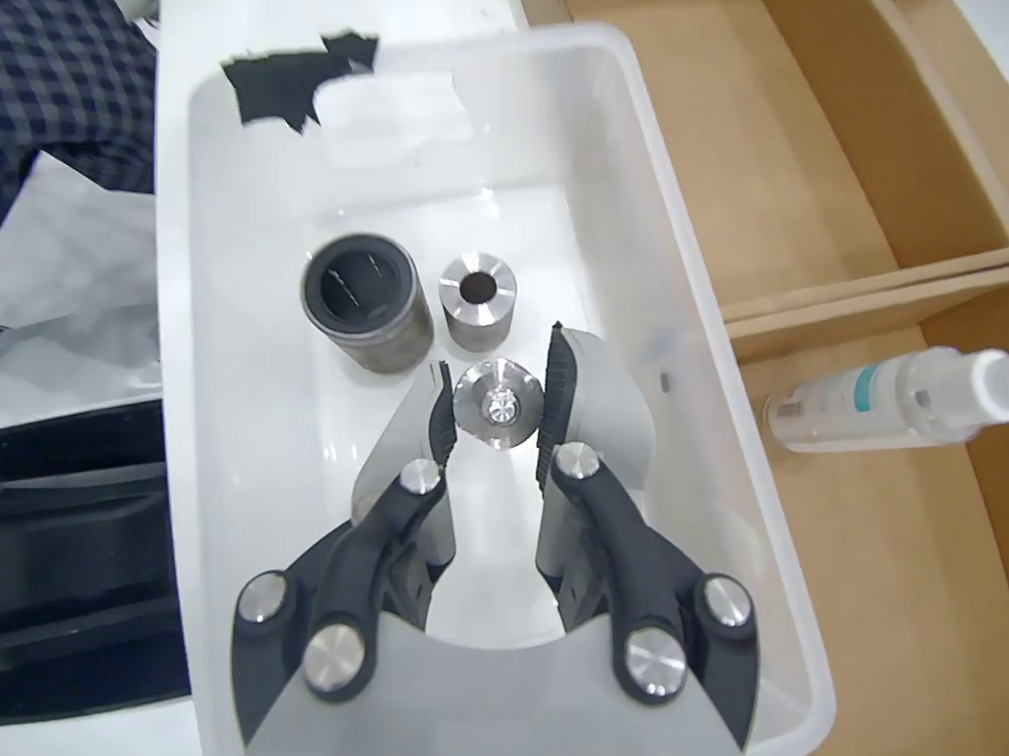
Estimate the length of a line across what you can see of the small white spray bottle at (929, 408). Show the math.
Real span ≈ 3.8 cm
Opposite edges: (924, 350), (933, 446)
Span in the image = √((933 − 924)² + (446 − 350)²) = 96 px
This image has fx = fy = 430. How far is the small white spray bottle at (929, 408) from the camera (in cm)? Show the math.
Distance = focal length × real span / span in the image = 430 × 3.8 / 96 = 17.0 cm
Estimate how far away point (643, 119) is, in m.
0.181
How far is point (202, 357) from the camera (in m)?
0.144
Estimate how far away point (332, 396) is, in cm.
24.2
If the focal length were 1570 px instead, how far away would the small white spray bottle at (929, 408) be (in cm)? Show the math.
Distance = focal length × real span / span in the image = 1570 × 3.8 / 96 = 62.1 cm
